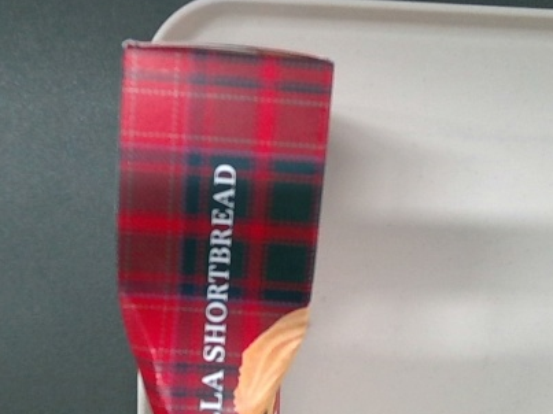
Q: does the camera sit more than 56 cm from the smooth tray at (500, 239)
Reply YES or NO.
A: NO
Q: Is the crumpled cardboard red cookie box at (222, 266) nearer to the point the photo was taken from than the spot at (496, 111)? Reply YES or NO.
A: YES
